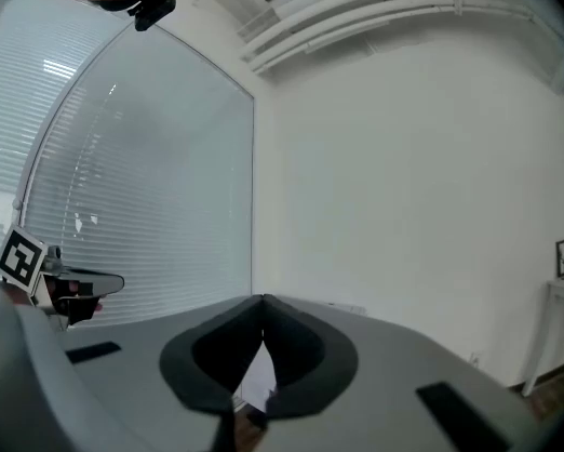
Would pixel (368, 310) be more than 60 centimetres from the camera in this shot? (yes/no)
Yes.
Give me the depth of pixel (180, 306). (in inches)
The camera is 23.6 inches from pixel (180, 306).
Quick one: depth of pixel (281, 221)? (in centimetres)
121.1 centimetres.
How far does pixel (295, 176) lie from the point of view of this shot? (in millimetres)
I'd say 1176 millimetres.
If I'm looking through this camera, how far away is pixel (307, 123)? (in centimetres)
Somewhere near 114.9 centimetres.
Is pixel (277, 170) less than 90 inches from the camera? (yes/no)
Yes.
